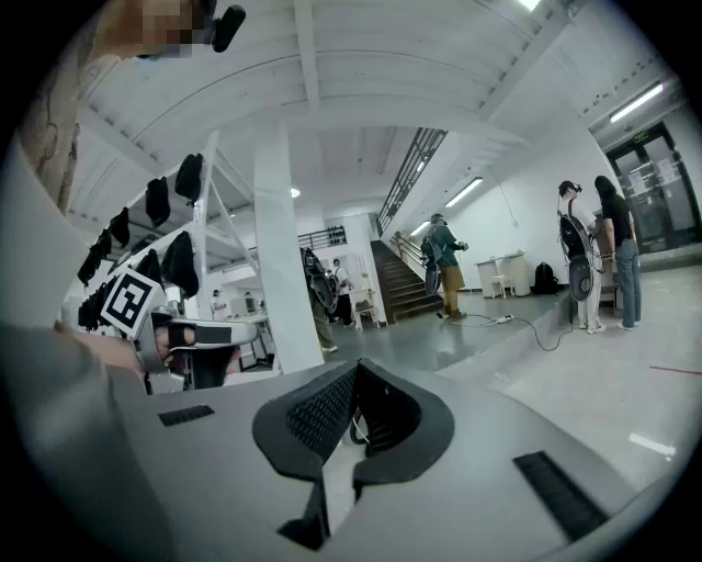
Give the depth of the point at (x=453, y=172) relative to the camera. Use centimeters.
about 240.9 cm
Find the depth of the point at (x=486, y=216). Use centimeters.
about 291.7 cm
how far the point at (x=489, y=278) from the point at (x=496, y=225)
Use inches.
about 44.5 in
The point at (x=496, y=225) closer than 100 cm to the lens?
no
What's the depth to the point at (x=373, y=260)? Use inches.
about 115.6 in
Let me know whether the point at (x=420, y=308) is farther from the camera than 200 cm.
yes
